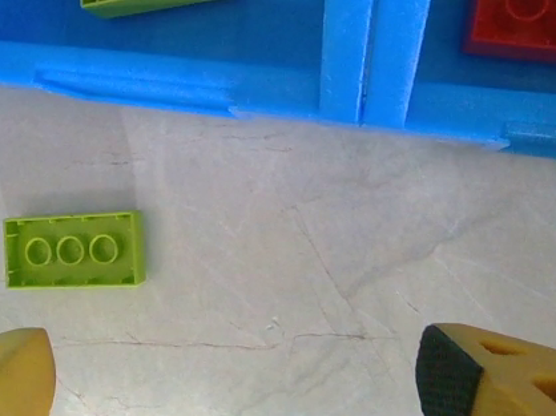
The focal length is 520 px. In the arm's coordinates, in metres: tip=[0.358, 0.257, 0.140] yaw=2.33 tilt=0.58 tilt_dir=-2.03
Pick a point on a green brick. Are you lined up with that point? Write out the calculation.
Green brick: at (72, 249)
Going straight down, the gripper lands at: (304, 268)
Gap right in the image: about -0.101 m
Gap up in the image: about 0.008 m
Image right, in the arm's axes = (cos(yaw), sin(yaw)) = (cos(2.33), sin(2.33)) = (-0.688, 0.725)
Image up, in the arm's axes = (-sin(yaw), cos(yaw)) = (-0.725, -0.688)
Move = gap right * image right + gap up * image up = -0.101 * (-0.688, 0.725) + 0.008 * (-0.725, -0.688) = (0.064, -0.079) m
Goal = tip + move = (0.358, 0.257) + (0.064, -0.079) = (0.422, 0.178) m
Distance to move = sqrt(0.064^2 + (-0.079)^2) = 0.102 m
Lined up (within 0.02 m)? 0.102 >= 0.02, so no
